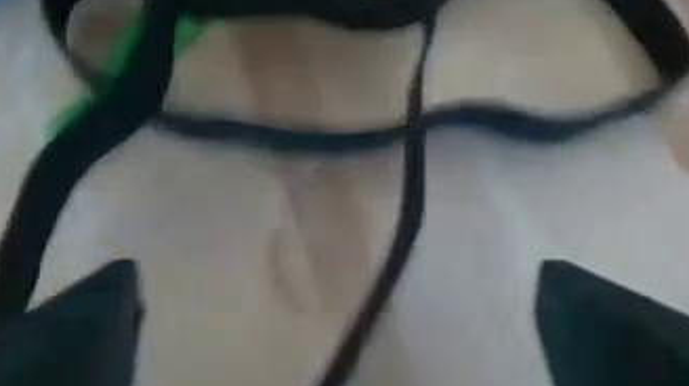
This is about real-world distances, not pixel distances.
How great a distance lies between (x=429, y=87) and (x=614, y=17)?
0.051m

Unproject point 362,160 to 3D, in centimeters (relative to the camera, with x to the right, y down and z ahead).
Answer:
(0.4, -0.8, 15.7)

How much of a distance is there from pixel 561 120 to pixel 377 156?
43 mm

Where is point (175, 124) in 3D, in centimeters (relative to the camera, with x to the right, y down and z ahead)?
(-3.9, -1.6, 15.5)

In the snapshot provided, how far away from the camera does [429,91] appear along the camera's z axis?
0.539 ft

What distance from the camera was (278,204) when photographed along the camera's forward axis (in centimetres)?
15.2

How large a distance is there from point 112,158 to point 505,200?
90 mm

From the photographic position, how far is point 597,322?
0.306ft

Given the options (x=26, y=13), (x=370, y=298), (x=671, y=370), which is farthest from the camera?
(x=26, y=13)

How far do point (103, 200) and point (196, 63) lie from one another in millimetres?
40

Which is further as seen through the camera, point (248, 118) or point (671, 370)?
point (248, 118)

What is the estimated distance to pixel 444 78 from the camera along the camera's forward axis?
0.543 feet

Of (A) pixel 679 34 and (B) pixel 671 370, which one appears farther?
(A) pixel 679 34

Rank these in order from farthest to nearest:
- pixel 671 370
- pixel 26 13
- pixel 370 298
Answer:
pixel 26 13 > pixel 370 298 > pixel 671 370

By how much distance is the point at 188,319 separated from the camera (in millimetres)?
143

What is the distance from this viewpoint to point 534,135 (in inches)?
6.32

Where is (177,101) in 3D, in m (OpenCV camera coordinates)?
(-0.040, -0.022, 0.160)

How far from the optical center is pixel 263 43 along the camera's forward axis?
0.167 m

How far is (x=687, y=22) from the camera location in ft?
0.571

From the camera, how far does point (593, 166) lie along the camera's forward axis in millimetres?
159

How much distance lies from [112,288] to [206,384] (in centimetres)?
5.6
